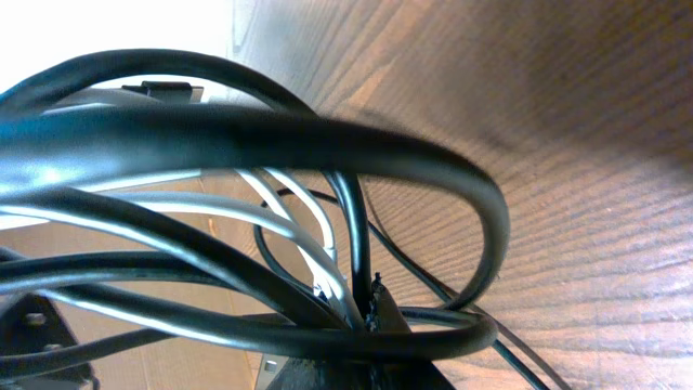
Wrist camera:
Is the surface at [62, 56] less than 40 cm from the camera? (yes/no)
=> no
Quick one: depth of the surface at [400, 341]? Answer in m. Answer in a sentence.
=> From where the picture was taken, the surface at [400, 341] is about 0.069 m away.
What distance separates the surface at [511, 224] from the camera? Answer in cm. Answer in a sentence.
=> The surface at [511, 224] lies at roughly 15.7 cm from the camera.
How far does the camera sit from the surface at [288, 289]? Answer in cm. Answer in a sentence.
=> From where the picture was taken, the surface at [288, 289] is about 7.5 cm away.
